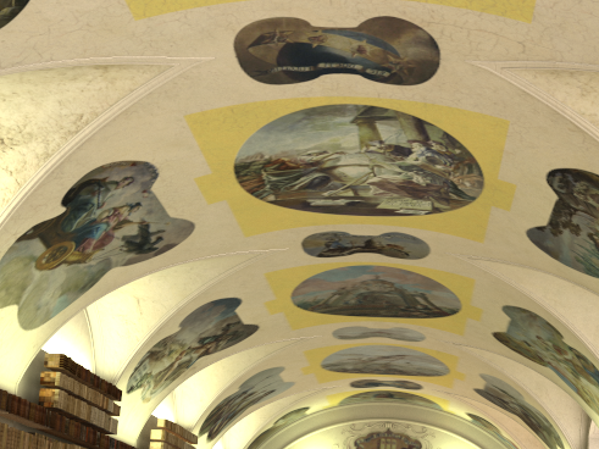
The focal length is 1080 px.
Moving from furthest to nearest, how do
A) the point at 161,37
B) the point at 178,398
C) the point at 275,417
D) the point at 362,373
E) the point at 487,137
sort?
the point at 275,417 > the point at 362,373 > the point at 178,398 > the point at 487,137 > the point at 161,37

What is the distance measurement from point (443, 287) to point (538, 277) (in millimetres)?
2877

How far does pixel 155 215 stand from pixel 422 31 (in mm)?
6409

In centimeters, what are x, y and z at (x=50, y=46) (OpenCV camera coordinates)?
(-268, -190, 1195)

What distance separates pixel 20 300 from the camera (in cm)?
1653

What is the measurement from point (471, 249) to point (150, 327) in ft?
22.3

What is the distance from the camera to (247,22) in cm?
1236

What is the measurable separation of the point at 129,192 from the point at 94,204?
551 millimetres

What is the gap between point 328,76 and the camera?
13.7 m

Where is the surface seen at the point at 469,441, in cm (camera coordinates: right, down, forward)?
(610, 777, 3828)

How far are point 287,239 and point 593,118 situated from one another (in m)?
8.07

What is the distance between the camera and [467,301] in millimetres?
23082

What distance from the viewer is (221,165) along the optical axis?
16.2 m

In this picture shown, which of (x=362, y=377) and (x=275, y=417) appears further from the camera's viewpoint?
(x=275, y=417)

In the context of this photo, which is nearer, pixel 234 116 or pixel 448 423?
pixel 234 116

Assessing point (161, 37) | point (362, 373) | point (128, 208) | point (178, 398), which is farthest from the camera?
point (362, 373)

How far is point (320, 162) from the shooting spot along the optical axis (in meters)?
16.5

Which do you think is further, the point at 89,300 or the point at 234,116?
the point at 89,300

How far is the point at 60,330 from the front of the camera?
66.1 ft

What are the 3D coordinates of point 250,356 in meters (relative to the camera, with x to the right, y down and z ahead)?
(-1.30, 3.52, 28.63)

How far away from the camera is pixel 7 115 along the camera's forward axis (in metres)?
13.6

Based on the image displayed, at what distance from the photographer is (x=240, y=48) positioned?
12922mm

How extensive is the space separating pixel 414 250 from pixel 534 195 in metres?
4.85
